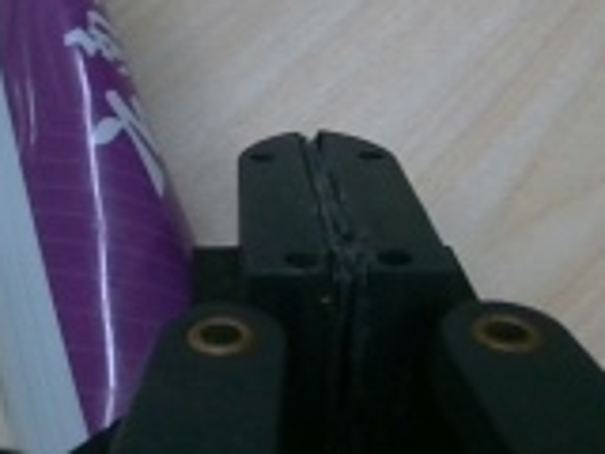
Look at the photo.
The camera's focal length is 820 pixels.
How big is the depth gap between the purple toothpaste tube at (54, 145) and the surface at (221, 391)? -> 29mm
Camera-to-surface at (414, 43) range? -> 140mm
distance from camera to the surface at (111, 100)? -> 95mm
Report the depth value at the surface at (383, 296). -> 78mm
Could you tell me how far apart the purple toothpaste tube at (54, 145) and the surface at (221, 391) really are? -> 43mm
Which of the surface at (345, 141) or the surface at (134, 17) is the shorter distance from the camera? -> the surface at (345, 141)
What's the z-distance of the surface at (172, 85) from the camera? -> 136mm
